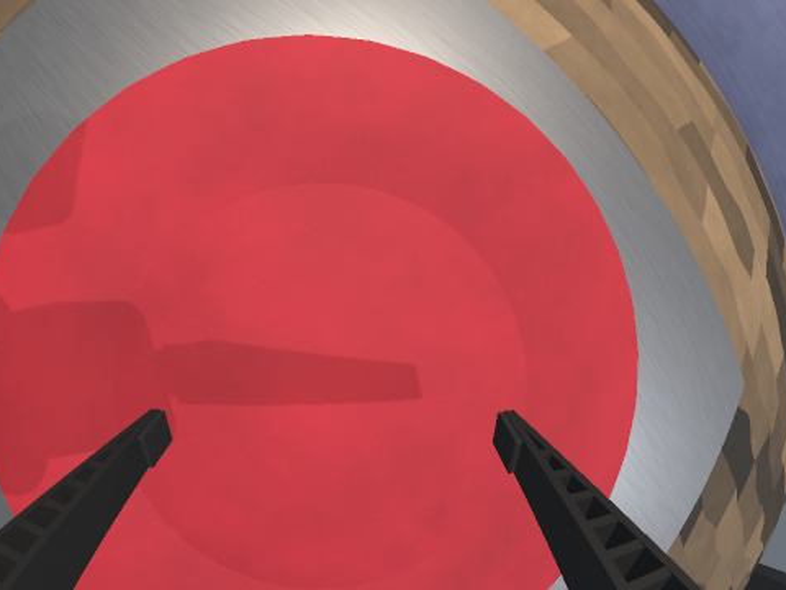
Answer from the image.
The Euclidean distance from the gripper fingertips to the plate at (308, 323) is 0.037 m.
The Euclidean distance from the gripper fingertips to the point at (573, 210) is 0.126 m.
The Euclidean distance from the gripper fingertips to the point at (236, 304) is 0.050 m.
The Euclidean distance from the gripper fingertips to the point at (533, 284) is 0.095 m.
